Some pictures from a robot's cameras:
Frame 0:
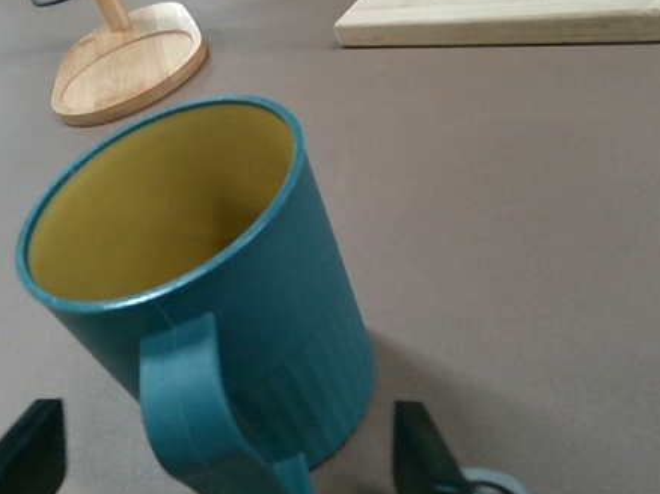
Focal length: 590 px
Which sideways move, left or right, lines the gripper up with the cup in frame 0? left
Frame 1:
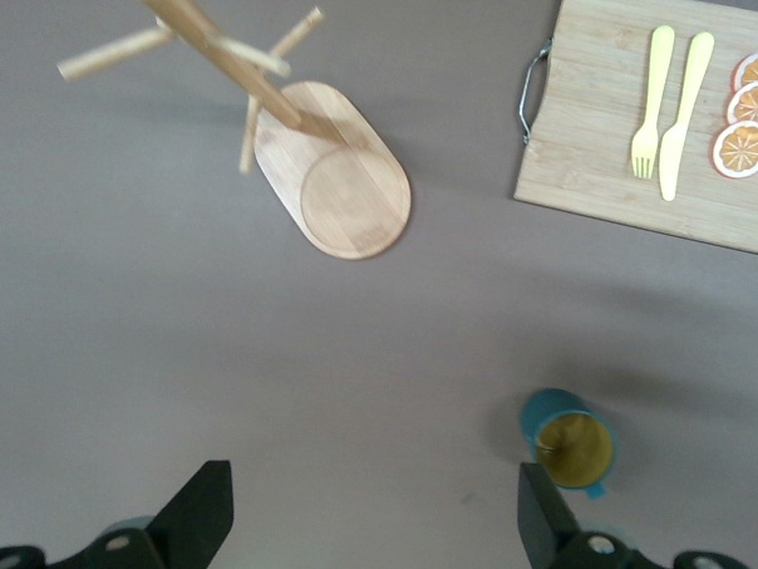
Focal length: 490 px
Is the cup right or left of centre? right
